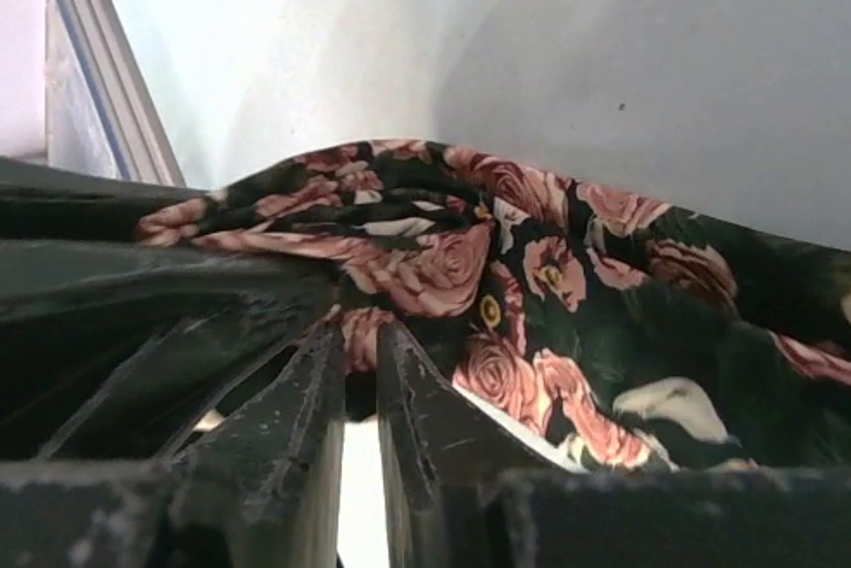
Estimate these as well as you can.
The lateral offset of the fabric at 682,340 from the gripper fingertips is 0.050 m right.
